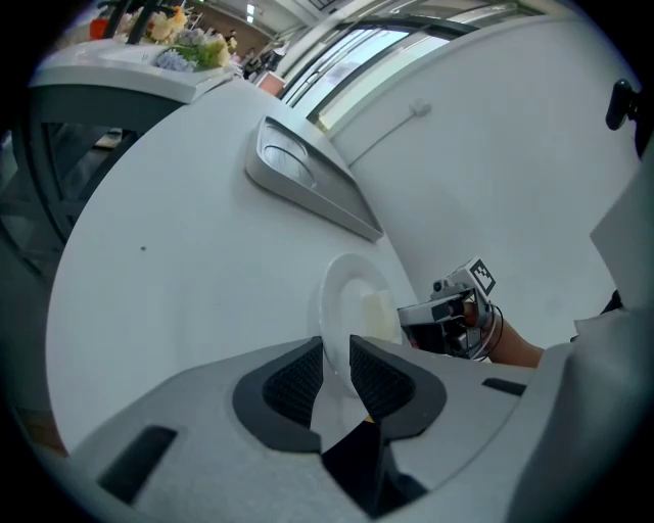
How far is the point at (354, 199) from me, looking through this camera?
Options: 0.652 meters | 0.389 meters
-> 0.389 meters
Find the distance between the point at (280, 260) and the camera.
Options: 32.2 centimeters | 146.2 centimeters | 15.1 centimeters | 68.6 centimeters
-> 15.1 centimeters
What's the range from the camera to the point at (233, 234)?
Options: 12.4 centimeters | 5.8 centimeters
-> 12.4 centimeters
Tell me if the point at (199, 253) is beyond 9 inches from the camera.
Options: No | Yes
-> No
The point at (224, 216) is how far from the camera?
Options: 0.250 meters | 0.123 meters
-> 0.123 meters
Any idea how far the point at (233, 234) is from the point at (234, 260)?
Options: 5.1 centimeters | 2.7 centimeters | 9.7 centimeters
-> 2.7 centimeters
